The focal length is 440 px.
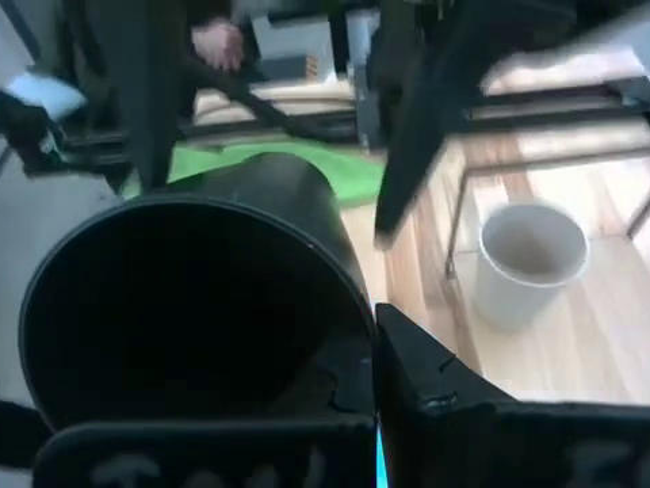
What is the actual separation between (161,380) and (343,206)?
0.519 meters

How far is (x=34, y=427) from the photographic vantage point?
3.566 ft

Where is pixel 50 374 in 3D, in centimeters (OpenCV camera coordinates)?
(-6.3, 3.0, 9.9)

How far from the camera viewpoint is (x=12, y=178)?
2.062 m

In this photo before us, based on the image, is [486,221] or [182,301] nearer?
[182,301]

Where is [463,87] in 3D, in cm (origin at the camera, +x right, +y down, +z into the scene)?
(3.9, -4.4, 12.6)

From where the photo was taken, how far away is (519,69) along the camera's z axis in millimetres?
750

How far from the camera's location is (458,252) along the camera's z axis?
1.683 ft

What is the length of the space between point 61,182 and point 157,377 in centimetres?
222.5

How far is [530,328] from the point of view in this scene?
45.1 centimetres

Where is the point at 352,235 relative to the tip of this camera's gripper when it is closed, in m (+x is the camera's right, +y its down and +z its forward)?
(0.029, -0.031, 0.491)

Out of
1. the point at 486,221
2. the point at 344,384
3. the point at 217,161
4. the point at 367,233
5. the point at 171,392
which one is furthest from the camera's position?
the point at 217,161

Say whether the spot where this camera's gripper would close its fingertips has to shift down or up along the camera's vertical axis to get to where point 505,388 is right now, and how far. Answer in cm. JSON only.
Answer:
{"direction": "down", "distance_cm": 11.9}

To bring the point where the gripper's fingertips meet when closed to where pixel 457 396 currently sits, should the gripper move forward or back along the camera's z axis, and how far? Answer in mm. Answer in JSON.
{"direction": "back", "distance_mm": 46}

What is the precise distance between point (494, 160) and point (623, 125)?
0.200 meters

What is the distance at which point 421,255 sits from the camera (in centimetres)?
56.9

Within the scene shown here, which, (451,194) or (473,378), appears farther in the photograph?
(451,194)

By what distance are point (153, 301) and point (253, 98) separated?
553 mm

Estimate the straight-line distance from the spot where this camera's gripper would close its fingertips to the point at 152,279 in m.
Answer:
0.065

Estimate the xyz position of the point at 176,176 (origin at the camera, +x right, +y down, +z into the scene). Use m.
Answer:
(-0.227, -0.103, 0.671)

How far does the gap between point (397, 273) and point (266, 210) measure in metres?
0.481

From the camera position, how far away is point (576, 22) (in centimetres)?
11.4

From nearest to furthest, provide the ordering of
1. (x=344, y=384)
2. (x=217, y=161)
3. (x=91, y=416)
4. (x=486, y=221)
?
(x=344, y=384)
(x=91, y=416)
(x=486, y=221)
(x=217, y=161)

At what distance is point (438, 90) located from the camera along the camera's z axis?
0.126 metres

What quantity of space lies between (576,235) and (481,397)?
0.363m

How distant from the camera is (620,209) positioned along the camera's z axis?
57.1cm
